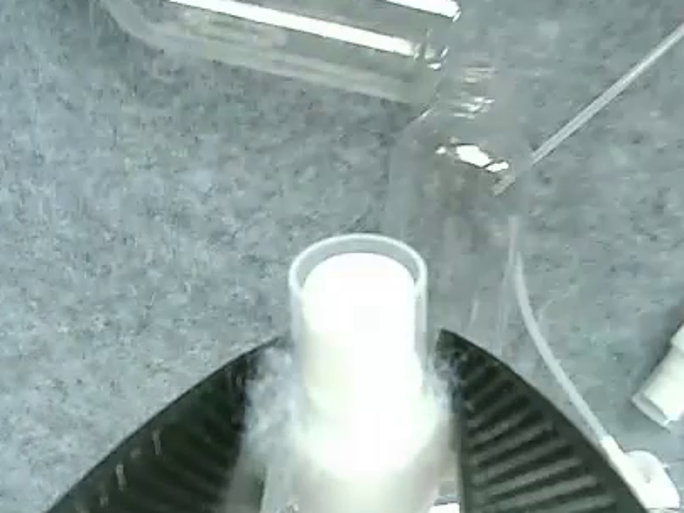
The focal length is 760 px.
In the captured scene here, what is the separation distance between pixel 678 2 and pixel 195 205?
163mm

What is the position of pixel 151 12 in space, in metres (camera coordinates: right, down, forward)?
(-0.057, -0.072, 0.225)

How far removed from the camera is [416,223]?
0.251 metres

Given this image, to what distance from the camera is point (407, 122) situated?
241 mm

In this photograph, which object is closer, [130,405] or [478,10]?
[478,10]

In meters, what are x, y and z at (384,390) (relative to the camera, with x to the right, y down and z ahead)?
(0.006, 0.019, 0.109)

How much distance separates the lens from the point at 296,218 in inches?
9.70

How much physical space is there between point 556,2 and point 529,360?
0.119 m

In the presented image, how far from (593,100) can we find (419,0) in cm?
6.5

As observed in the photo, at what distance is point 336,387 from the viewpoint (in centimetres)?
10.8

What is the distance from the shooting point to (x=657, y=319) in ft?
0.883

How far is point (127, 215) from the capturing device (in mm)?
241

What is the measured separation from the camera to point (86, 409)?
25.6 centimetres

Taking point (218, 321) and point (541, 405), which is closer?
point (541, 405)

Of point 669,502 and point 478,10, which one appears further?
point 669,502

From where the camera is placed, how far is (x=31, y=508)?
263mm

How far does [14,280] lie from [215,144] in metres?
0.078
